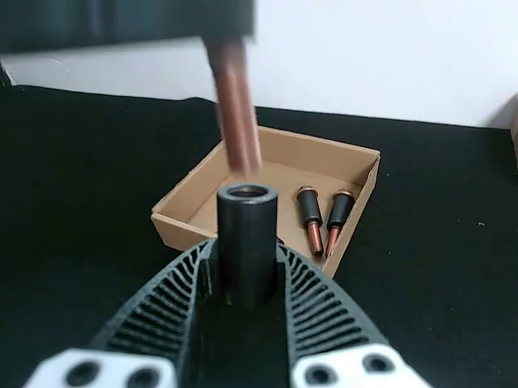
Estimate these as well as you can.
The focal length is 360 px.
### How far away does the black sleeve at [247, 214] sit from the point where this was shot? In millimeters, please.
Maybe 111 mm.

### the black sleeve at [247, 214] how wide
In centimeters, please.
Best guess: 1.9 cm.

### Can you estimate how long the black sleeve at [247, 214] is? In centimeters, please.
Roughly 4.2 cm at its longest.

